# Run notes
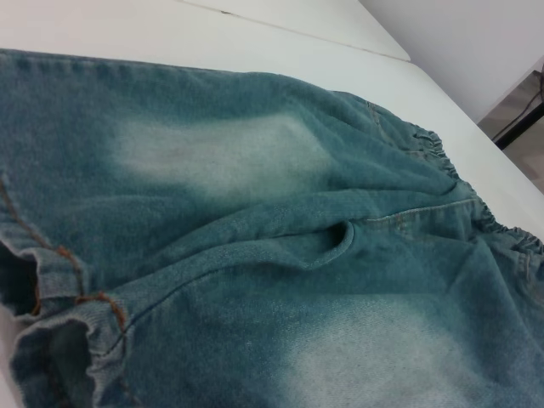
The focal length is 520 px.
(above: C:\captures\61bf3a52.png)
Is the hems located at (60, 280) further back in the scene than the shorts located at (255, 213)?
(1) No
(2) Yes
1
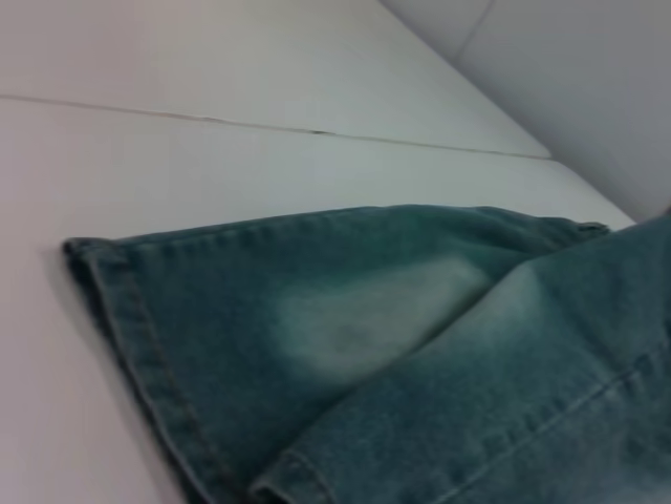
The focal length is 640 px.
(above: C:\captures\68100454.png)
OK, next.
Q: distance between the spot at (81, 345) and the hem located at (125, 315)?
25 mm
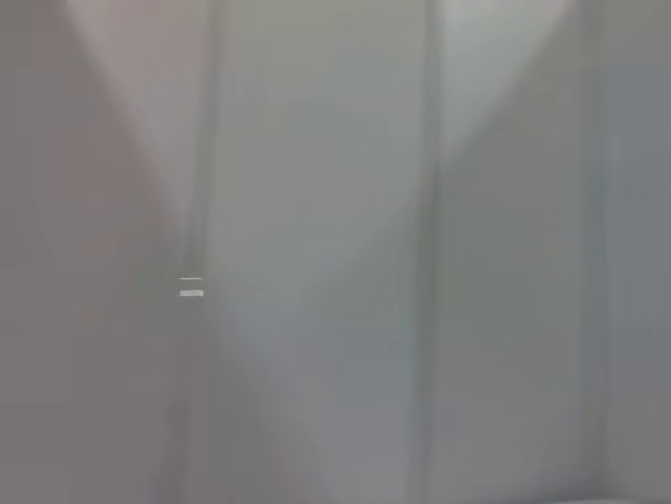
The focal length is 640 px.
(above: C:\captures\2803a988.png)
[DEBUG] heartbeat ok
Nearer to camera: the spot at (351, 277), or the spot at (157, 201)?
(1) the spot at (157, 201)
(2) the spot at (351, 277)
1
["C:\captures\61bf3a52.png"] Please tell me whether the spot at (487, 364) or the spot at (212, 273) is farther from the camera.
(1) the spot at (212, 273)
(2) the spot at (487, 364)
2
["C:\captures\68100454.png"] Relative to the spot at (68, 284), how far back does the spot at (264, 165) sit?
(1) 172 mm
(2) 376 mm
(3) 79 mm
1
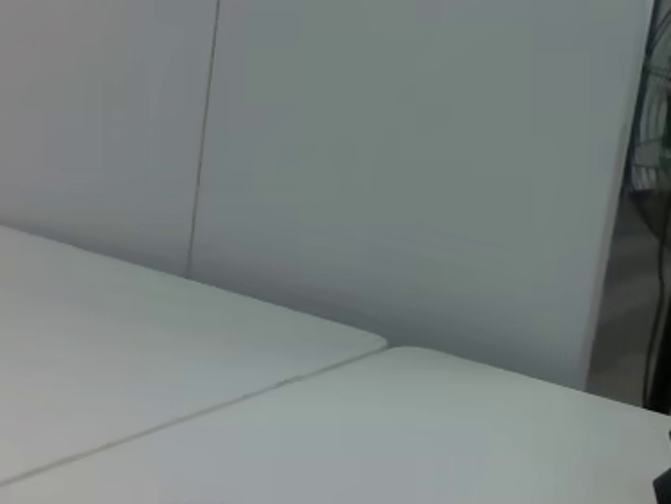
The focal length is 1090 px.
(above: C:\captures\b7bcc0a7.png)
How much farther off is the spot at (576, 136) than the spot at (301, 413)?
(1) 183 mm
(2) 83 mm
1
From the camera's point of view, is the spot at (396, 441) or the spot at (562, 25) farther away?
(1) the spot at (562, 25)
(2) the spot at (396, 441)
1
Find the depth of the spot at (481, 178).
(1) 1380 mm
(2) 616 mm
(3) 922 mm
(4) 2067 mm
3
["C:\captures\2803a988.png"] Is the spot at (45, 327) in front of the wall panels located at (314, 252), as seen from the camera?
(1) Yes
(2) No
1
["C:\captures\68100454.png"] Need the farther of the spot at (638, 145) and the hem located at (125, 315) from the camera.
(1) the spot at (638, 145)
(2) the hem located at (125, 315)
1
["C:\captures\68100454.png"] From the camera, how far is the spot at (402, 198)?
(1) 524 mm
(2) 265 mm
1
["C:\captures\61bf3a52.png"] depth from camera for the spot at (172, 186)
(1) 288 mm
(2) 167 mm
1
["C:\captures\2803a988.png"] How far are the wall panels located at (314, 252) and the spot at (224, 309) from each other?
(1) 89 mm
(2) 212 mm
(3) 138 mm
3
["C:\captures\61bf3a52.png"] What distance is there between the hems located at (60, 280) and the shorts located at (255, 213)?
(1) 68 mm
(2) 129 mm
2
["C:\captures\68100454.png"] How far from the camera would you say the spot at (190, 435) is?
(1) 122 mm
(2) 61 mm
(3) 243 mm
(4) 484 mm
3
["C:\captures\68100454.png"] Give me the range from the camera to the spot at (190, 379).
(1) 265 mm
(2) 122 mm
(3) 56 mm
1
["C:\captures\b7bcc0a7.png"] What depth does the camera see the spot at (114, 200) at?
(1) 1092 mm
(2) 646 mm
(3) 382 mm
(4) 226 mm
1
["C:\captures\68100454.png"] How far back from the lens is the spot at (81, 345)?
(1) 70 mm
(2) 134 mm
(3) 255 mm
3
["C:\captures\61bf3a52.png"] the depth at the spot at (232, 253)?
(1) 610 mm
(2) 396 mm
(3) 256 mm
3
